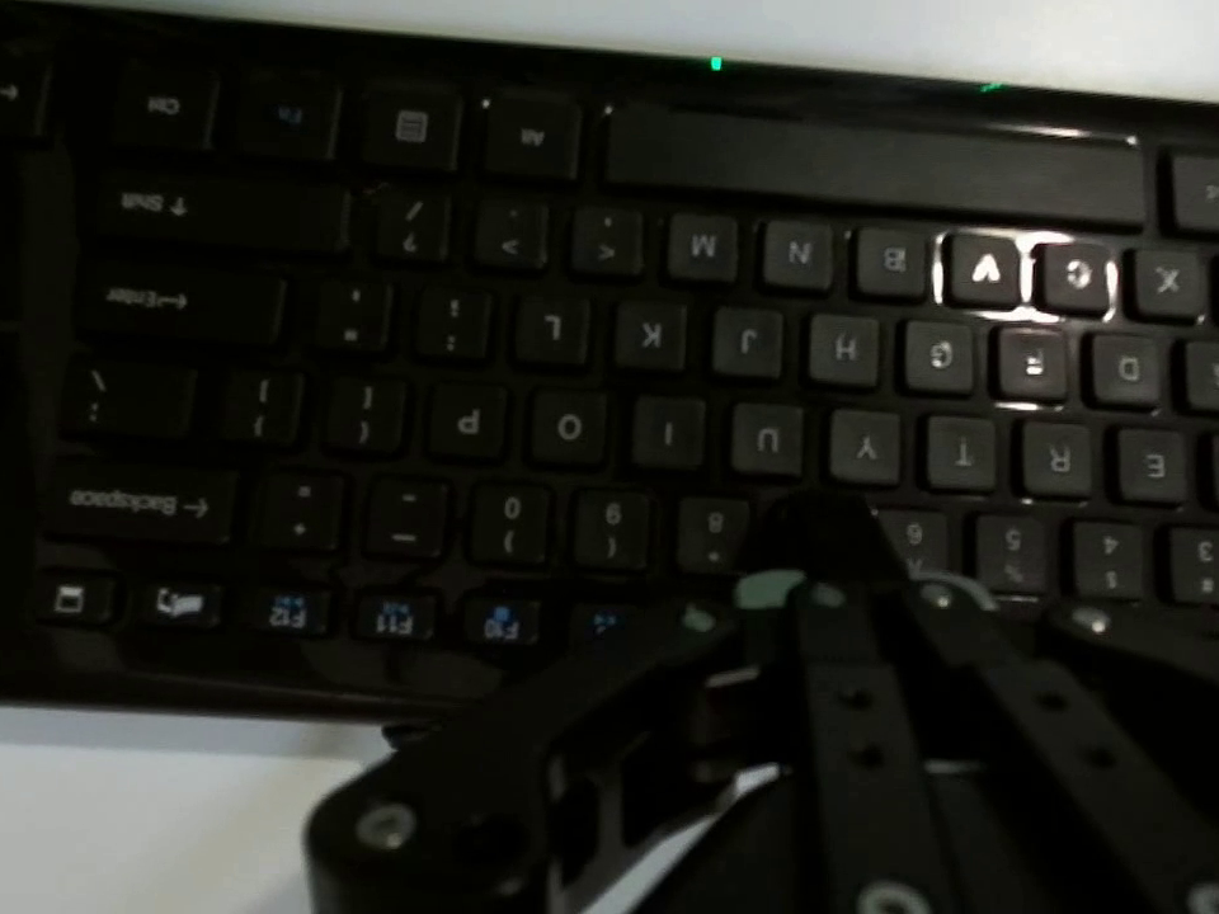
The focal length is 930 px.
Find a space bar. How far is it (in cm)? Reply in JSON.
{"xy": [874, 166], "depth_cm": 18.9}
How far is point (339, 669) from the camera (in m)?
0.169
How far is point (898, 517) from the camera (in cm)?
17.7
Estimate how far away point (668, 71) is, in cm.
19.4
